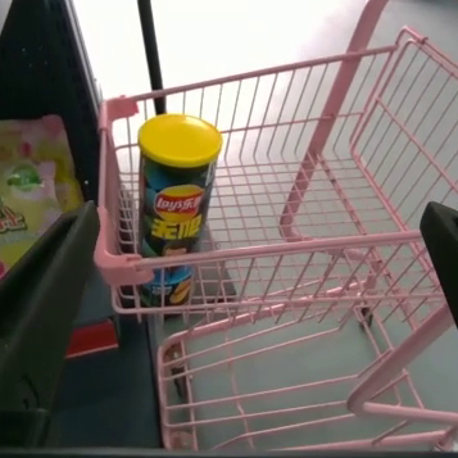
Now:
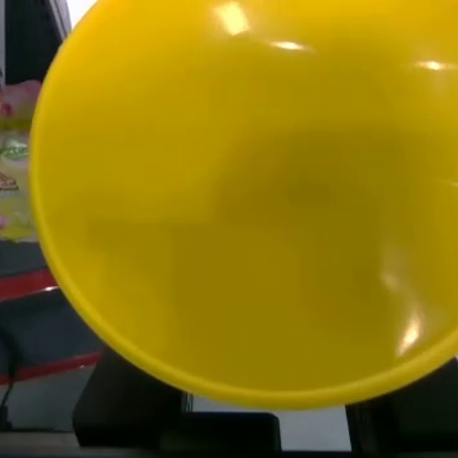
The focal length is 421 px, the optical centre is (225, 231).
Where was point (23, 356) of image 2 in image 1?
out of view
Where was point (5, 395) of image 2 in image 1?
out of view
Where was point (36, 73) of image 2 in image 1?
[58, 110]
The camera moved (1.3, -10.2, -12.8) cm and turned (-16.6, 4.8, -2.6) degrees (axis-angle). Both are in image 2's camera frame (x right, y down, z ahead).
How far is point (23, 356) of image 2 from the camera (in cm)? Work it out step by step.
Match in image 1: out of view, so can't triangulate
Depth ≈ 103.5 cm
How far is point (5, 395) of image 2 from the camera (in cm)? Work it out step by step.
Match in image 1: out of view, so can't triangulate
Depth ≈ 103.9 cm
